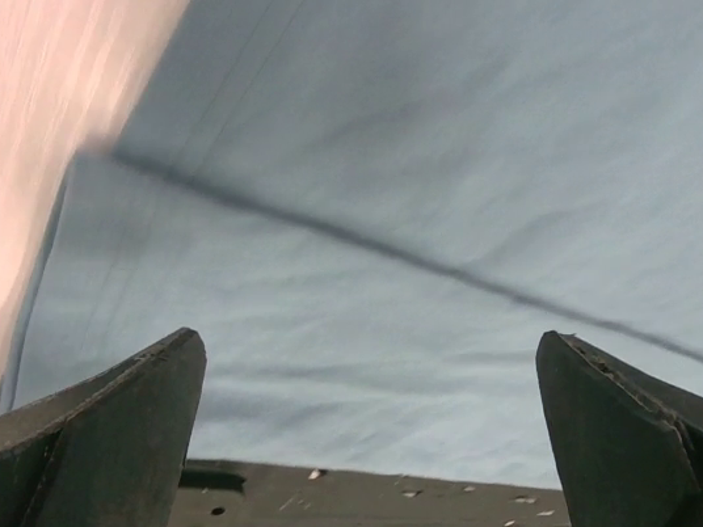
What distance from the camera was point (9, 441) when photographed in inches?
3.11

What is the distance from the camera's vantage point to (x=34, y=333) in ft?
0.619

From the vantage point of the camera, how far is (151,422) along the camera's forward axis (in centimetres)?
11.4

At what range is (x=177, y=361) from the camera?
5.10 inches

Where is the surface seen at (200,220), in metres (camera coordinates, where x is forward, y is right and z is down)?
(0.180, -0.047, -0.013)

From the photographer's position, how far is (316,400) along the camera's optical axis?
0.804 feet

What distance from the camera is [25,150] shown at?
0.155 meters

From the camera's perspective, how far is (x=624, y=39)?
181mm

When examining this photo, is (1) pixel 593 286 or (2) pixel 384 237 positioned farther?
(1) pixel 593 286

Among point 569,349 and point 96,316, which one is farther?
point 96,316

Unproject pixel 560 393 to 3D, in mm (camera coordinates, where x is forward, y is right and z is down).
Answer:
(127, 48, 30)

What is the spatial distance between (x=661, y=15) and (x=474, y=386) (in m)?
0.173

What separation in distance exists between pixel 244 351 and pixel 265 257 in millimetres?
44

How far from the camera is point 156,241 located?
18.1 centimetres

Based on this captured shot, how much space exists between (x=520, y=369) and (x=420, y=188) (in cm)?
12.6

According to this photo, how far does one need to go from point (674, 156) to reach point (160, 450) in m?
0.211

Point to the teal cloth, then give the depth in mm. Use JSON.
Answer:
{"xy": [516, 152], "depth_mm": 196}

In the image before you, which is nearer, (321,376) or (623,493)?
(623,493)
